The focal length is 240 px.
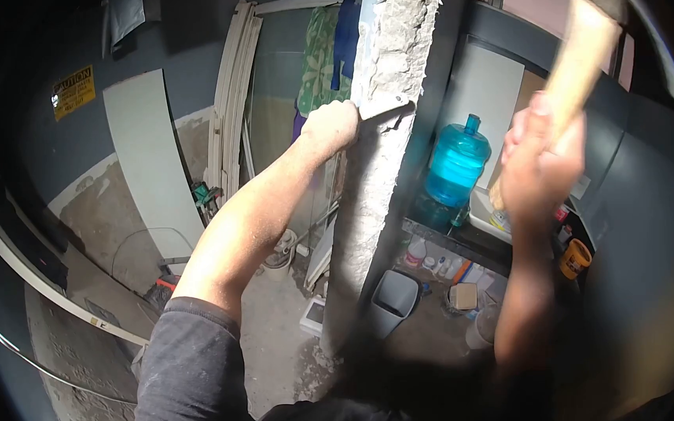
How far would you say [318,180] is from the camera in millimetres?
1878

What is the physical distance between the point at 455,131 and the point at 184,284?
119.5cm

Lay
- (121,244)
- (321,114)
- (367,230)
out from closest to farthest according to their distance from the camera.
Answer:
(321,114)
(367,230)
(121,244)

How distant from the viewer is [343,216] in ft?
2.28

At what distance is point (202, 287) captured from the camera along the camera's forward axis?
0.674 feet

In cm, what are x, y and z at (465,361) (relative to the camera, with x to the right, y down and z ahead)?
(95.3, 109.9, 134.4)

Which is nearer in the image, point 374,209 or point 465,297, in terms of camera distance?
point 374,209

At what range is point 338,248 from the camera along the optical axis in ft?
2.57

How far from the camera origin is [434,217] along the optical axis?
1.20 m

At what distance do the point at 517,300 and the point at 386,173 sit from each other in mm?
426

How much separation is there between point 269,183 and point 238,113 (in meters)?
1.69

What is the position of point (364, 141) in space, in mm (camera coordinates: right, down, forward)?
(64, -161, 548)

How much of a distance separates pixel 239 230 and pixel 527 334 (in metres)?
0.38

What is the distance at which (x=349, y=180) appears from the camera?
0.63 m

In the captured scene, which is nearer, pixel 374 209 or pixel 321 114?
pixel 321 114

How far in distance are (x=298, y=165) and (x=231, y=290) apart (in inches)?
7.04

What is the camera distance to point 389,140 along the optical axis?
526mm

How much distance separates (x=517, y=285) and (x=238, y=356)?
0.30 meters

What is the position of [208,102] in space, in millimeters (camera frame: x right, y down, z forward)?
(-972, -834, 1510)

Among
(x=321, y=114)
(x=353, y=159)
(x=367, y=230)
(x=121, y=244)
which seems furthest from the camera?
(x=121, y=244)

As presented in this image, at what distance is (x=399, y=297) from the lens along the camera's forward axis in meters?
1.52

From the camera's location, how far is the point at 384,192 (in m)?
0.60
